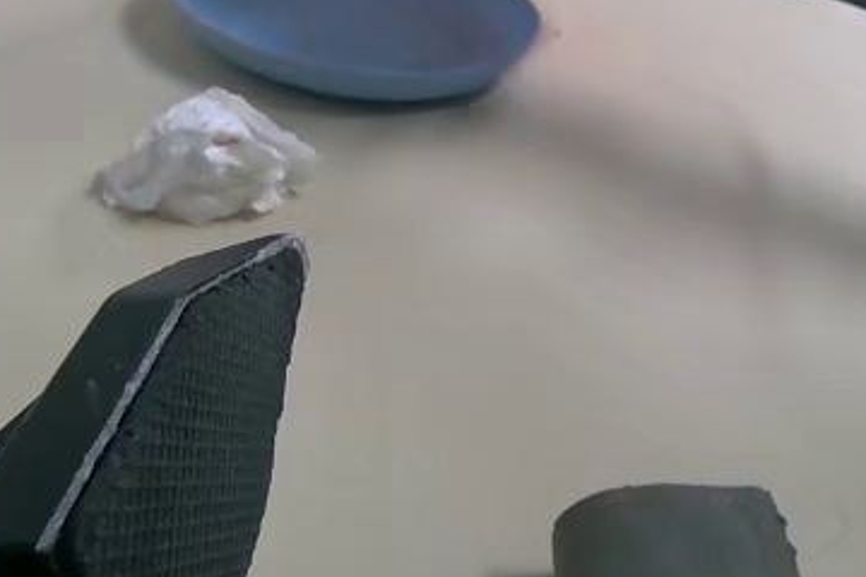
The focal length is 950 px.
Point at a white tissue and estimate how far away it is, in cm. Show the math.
Location: (212, 157)
Endpoints: (156, 120), (244, 212)
Size in the image = sqrt((244 - 156)^2 + (212 - 120)^2) = 127 px
Real size ≈ 4.5 cm
Depth = focal length * real size / size in the image = 950 * 4.5 / 127 = 33.7 cm
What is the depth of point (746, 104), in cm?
52.6
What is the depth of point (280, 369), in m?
0.094
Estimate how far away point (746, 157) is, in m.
0.469
